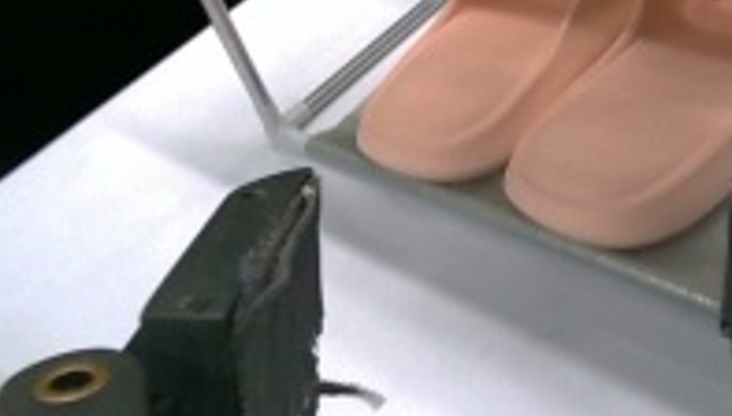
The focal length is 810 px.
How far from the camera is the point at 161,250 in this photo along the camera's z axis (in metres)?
0.434

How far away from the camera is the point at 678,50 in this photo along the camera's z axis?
359mm

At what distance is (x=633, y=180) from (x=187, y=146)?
0.284m

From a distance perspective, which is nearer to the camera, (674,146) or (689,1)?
(674,146)

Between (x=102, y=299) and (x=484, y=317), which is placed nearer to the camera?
(x=484, y=317)

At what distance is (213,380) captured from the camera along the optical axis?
0.075 m

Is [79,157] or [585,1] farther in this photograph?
[79,157]

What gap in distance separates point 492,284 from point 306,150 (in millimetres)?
151

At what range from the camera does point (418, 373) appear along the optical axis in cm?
32.1

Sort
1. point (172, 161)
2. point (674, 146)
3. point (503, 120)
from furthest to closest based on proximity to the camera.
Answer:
1. point (172, 161)
2. point (503, 120)
3. point (674, 146)

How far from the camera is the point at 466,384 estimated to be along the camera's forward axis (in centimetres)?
31.0

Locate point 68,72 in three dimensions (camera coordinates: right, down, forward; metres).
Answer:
(-0.421, -0.195, 1.202)

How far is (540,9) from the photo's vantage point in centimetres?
42.4

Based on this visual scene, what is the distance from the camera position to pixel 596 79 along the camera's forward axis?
0.358 meters

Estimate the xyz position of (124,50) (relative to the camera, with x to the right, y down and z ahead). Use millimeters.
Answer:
(-355, -236, 1241)

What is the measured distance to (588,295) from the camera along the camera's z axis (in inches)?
12.49

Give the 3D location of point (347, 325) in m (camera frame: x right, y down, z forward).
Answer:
(-0.007, 0.050, 0.353)

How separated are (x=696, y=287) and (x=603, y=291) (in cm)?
3.7

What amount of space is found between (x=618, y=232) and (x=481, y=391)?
0.266 ft

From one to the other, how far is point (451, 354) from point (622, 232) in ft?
0.272

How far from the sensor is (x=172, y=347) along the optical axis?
0.075 m

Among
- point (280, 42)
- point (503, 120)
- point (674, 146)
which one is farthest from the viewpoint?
point (280, 42)

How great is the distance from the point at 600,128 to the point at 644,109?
2.1 centimetres
